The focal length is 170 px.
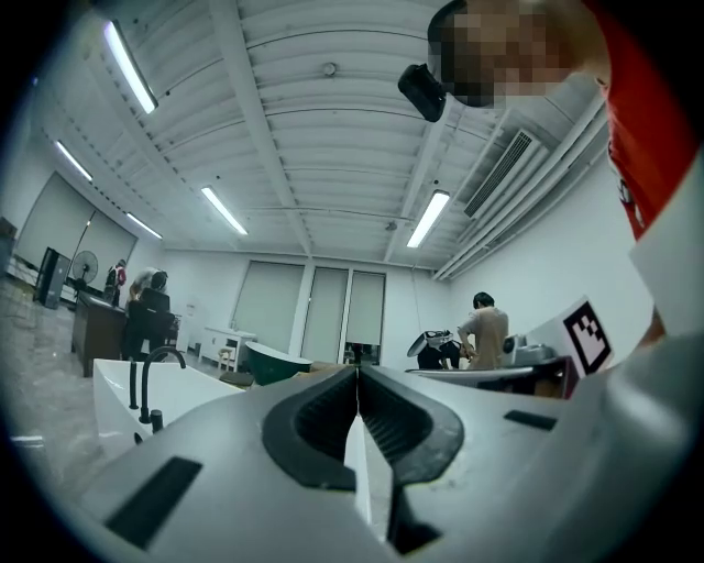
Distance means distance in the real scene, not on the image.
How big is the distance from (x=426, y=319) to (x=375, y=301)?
1170 millimetres

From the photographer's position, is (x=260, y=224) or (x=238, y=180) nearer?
(x=238, y=180)

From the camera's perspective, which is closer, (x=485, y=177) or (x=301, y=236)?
(x=485, y=177)

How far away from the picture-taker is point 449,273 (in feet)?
10.476

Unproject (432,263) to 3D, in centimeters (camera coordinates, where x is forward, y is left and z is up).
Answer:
(351.8, -178.2, 40.7)

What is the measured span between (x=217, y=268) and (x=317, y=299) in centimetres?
284.3

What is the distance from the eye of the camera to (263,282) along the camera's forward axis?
3.585 meters

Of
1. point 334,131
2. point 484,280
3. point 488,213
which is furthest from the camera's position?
point 484,280

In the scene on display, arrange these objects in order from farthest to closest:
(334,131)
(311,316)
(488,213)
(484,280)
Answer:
(311,316) > (484,280) > (488,213) > (334,131)

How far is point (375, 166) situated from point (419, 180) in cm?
53.7

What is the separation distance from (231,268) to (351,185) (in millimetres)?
3558

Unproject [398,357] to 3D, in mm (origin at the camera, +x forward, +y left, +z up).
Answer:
(3134, -915, -1558)

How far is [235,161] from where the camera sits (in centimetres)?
162.7

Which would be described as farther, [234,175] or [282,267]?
[282,267]

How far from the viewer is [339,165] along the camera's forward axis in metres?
1.750

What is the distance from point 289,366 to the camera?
2355mm

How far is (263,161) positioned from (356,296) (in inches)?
113.43

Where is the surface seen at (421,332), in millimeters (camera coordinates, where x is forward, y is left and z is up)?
(3286, -1442, -1087)

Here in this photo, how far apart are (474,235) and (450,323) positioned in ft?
6.581

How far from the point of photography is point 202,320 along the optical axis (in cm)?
313.9

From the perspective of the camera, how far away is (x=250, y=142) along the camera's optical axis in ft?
4.625

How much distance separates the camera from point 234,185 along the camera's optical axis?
2011 millimetres

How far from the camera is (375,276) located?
3.717 metres
